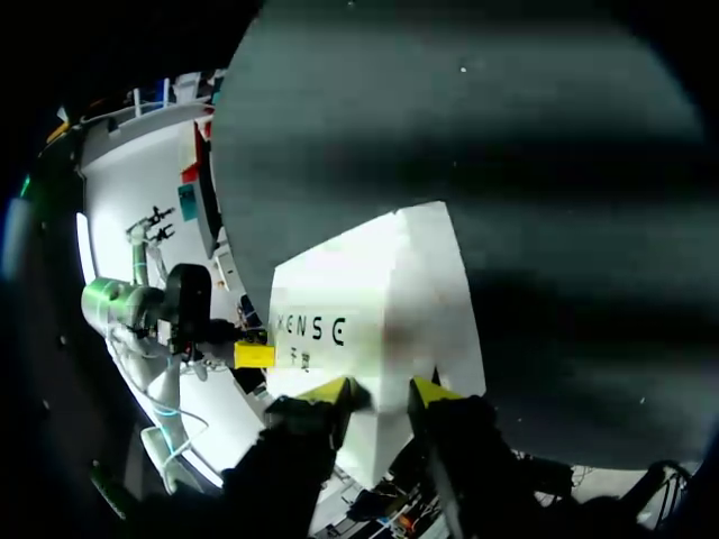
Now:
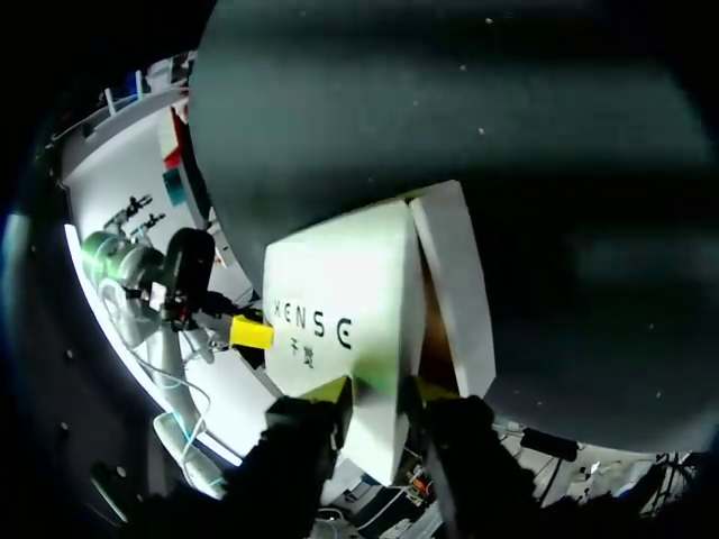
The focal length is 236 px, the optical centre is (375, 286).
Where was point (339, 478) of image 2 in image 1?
[323, 513]
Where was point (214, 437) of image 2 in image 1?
[198, 456]
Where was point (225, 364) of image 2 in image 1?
[218, 387]
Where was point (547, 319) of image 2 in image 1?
[521, 325]
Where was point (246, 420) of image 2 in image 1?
[233, 444]
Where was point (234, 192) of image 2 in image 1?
[246, 213]
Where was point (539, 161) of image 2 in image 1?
[501, 178]
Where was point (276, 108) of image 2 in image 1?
[293, 137]
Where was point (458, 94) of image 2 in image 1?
[437, 129]
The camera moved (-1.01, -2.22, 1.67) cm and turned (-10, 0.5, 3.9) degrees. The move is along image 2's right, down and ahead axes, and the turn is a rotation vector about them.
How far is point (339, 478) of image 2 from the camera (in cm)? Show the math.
In image 1: (323, 513)
Lens distortion: too large to triangulate
Depth by eye: about 321.5 cm
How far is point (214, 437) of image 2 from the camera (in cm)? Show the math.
In image 1: (198, 456)
Lens distortion: too large to triangulate
Depth by eye: about 220.7 cm
